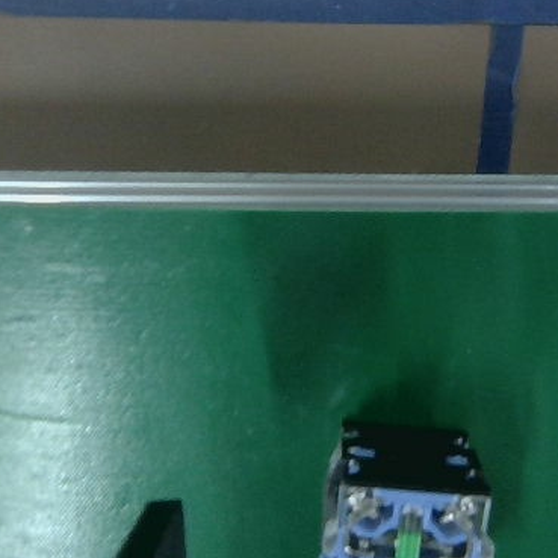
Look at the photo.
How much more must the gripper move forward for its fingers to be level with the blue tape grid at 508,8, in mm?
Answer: roughly 63 mm
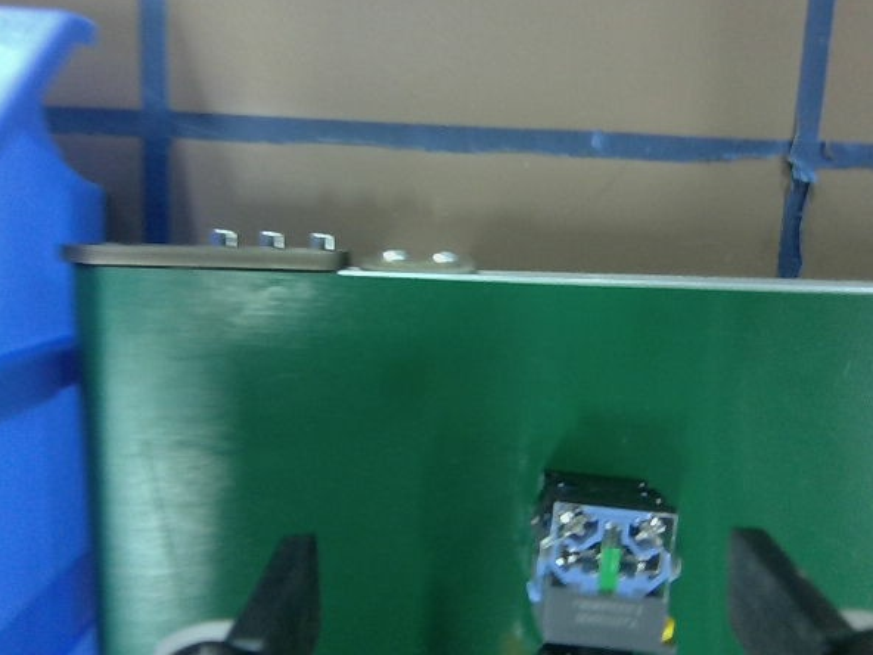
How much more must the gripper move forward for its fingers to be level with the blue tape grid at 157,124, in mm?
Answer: roughly 111 mm
